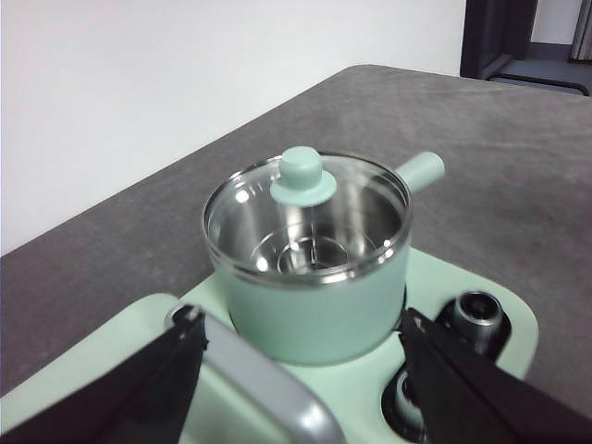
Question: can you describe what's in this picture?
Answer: a pale green pot with a clear lid sits on a matching green base with black knobs, on a dark grey surface, with dark gripper parts at the bottom edge.

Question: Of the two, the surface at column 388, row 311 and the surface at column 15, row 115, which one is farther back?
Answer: surface at column 15, row 115

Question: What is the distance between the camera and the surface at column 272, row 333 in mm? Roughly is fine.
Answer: 300

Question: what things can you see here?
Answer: a pot with a glass lid, a pale green base, black knobs, a dark surface

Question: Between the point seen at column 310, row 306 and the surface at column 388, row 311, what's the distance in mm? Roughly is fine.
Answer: 70

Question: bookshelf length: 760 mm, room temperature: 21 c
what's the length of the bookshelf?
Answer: the bookshelf is 760 mm long.

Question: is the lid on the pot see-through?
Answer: yes, you can see through the lid.

